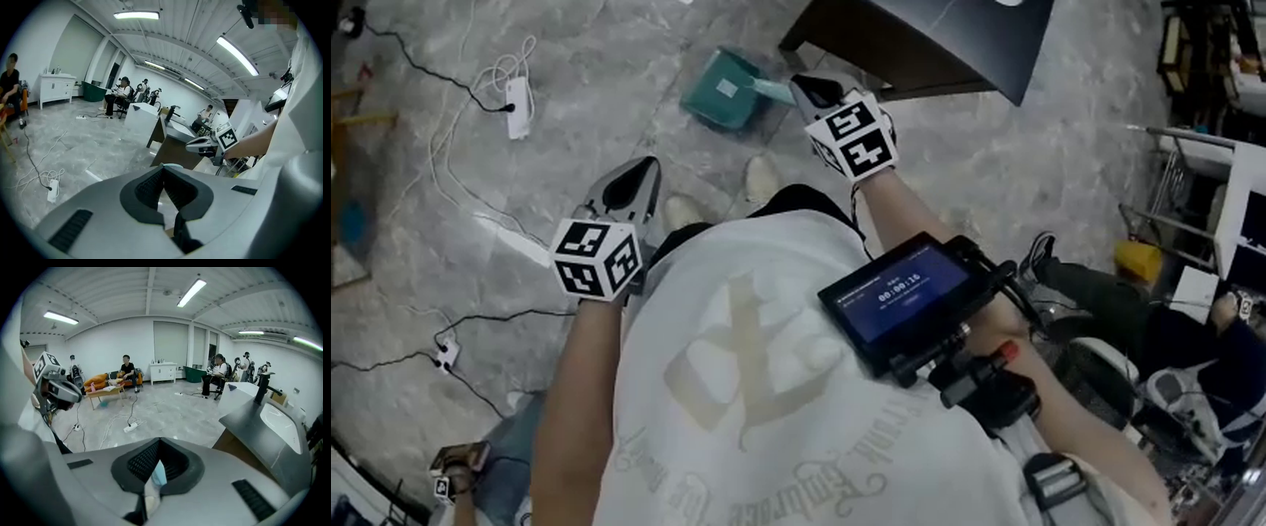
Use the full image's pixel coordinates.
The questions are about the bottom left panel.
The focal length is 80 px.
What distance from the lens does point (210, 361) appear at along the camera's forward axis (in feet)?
10.953

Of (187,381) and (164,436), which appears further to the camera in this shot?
(187,381)

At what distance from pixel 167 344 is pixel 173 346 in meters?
0.244

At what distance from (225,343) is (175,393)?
4024mm

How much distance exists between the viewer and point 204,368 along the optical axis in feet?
11.144

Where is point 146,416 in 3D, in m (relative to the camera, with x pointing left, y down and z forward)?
(0.275, 0.279, 1.324)

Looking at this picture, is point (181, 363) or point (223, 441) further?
point (181, 363)

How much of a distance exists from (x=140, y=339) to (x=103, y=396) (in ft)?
7.716

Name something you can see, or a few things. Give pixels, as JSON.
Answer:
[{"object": "handle", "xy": [158, 473]}]

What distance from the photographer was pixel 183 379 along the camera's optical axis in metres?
3.397

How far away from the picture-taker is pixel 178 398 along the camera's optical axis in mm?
1834

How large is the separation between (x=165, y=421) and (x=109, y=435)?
0.902m

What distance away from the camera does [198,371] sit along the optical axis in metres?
2.687

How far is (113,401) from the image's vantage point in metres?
1.843

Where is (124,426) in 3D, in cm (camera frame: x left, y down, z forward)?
(60.1, 41.2, 111.7)

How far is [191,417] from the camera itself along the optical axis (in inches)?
49.22

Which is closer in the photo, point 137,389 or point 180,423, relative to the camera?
point 180,423

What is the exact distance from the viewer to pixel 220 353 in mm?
2966
